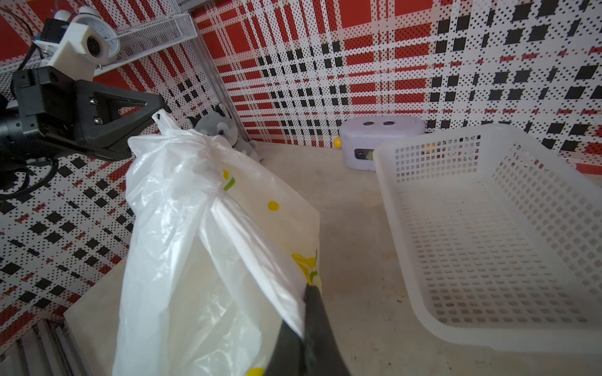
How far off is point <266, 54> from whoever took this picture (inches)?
about 25.0 in
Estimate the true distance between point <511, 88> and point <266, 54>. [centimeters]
about 60.2 cm
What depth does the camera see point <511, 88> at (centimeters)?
about 42.5 cm
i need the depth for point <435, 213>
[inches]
about 17.0 in
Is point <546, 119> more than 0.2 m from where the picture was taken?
yes
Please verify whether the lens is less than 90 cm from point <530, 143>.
yes
